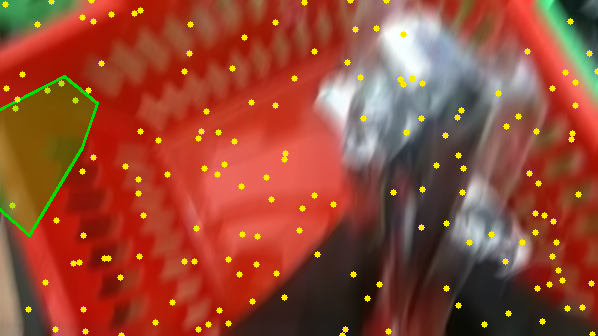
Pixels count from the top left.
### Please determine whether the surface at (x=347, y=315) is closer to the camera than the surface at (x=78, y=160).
yes

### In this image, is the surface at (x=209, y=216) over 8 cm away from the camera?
yes

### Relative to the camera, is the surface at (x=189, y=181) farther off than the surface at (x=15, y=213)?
yes

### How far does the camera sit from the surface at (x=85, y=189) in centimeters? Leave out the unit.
12.9

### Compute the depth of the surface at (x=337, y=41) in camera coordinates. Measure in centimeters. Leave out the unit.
15.5

